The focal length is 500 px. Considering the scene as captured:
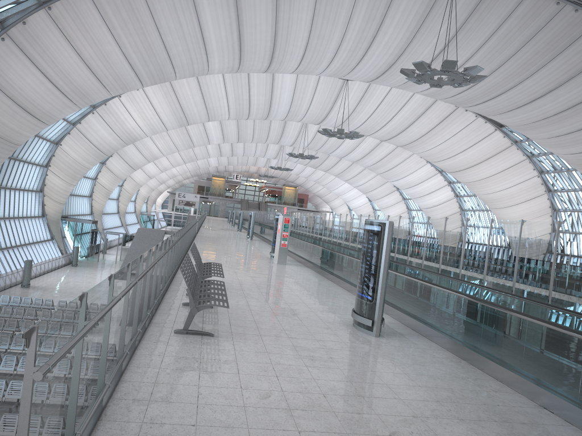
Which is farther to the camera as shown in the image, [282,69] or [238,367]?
[282,69]

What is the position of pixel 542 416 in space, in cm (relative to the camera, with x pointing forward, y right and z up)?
(523, 261, -206)

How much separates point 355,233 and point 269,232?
14475mm

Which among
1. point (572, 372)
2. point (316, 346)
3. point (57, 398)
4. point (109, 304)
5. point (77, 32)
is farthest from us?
point (77, 32)

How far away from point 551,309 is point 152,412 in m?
6.08

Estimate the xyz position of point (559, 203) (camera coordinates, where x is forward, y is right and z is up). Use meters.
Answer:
(48.99, 26.10, 1.41)

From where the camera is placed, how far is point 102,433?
3680 mm

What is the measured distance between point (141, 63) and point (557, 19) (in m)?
22.6

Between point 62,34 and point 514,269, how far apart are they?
2430cm

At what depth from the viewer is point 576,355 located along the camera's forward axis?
5.29m

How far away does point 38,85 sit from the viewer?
88.2 ft

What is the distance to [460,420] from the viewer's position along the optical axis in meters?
4.83

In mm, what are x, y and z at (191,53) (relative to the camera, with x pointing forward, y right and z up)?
(28996, -5706, 9466)

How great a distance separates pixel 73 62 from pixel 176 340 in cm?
2455

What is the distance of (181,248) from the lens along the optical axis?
15.8 m

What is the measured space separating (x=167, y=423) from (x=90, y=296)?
123cm

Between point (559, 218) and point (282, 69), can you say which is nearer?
point (282, 69)

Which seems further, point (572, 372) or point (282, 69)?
point (282, 69)

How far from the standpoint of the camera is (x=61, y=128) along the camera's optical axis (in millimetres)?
40765

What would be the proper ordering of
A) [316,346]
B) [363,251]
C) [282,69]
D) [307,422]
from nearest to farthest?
[307,422] → [316,346] → [363,251] → [282,69]

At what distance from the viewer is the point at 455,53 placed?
2956 cm

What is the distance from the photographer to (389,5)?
86.7 feet

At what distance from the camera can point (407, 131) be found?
49652 millimetres
